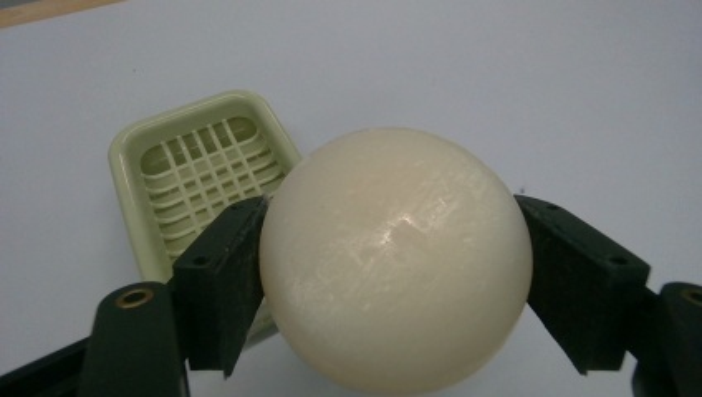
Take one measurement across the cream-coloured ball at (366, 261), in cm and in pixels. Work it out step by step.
Physical size ≈ 6.0 cm
Endpoints: (260, 261), (530, 261)
Size in pixels = 530 − 260 = 270 px
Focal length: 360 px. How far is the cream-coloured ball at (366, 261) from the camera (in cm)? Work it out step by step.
Depth = focal length × physical size / size in pixels = 360 × 6.0 / 270 = 8.0 cm
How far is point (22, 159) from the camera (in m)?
0.211
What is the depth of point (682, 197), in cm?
21.6
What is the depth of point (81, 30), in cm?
27.2
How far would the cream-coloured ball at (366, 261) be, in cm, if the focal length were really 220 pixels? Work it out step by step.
Depth = focal length × physical size / size in pixels = 220 × 6.0 / 270 = 4.9 cm
